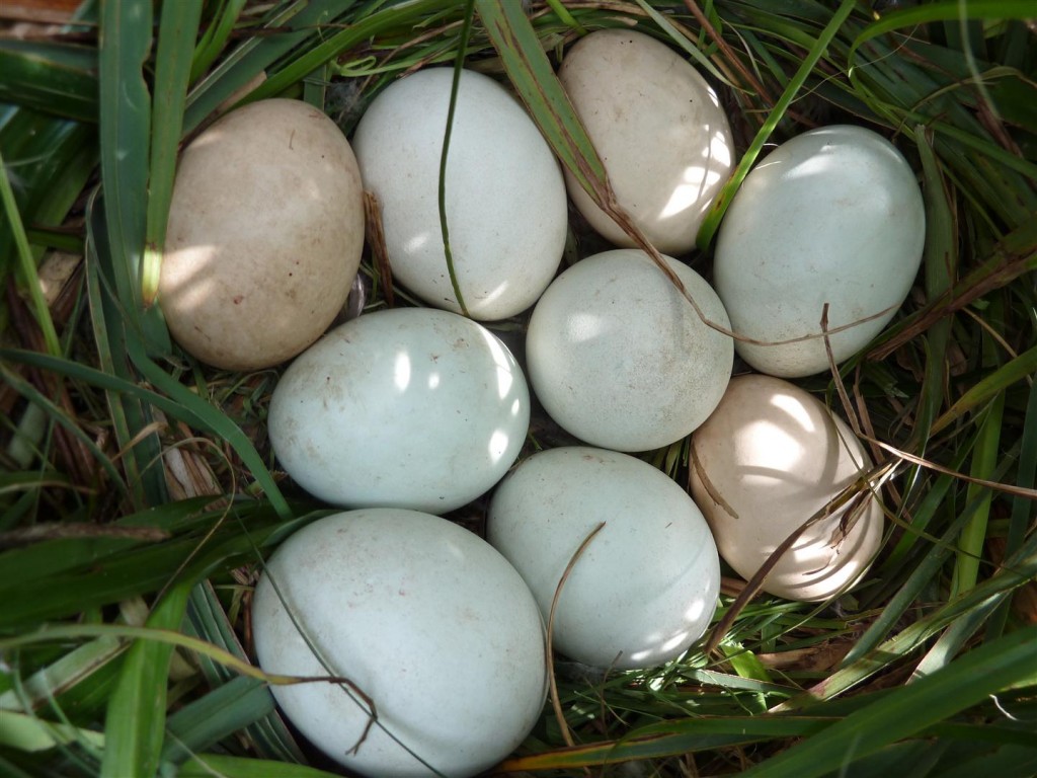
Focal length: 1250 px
Judge whether the speckled eggshell near (260,234) lies more than 340 mm away from the camera.
Nope
please estimate depth for the spot at (488,641)
Give it in mm.
263 mm
camera to the spot at (454,546) distance pls
Give it in mm.
273 mm
distance camera the white egg near (401,412)
Give it in mm.
279 mm
What is the distance between the camera and the spot at (25,71)? Give it in mm.
245 mm
